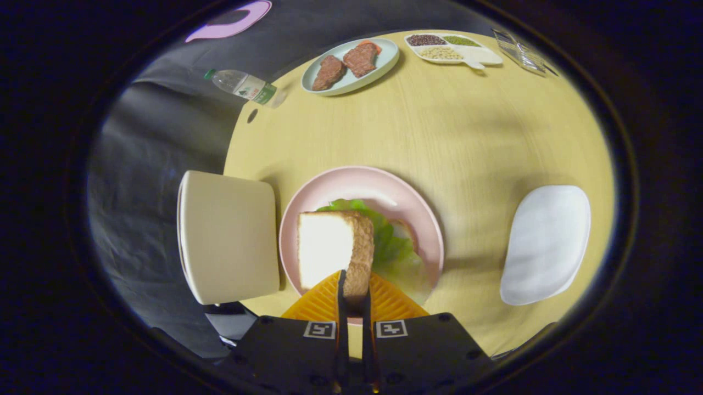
Please tell me the depth of the cream toaster seen at (x=228, y=236) as seen from the camera. [m] -> Estimated at 0.205 metres.
Find how much deeper the spot at pixel (x=258, y=283) is than the pale wooden tabletop seen at (x=467, y=137) in this image. [m] -> I'd say 0.066 metres.
Give an estimate of the distance between the round pink plate seen at (x=384, y=186) and the pale wooden tabletop seen at (x=467, y=137). [m] -> Looks like 0.123 metres.
Which is further into the scene, the spot at pixel (x=243, y=235) or the spot at pixel (x=414, y=231)? -> The spot at pixel (x=243, y=235) is the more distant one.
For the log: distance between the spot at pixel (x=414, y=231) and the cream toaster seen at (x=228, y=236)? [m] -> Around 0.244 metres.
Answer this for the image: the round pink plate seen at (x=384, y=186) closer to the camera than the spot at pixel (x=258, y=158)? Return a boolean. -> true
Which object lies further away from the lens, the spot at pixel (x=503, y=157) or the spot at pixel (x=317, y=155)? -> The spot at pixel (x=317, y=155).
Can you tell how far the spot at pixel (x=386, y=156) is from the camera? [m] -> Estimated at 0.216 metres.
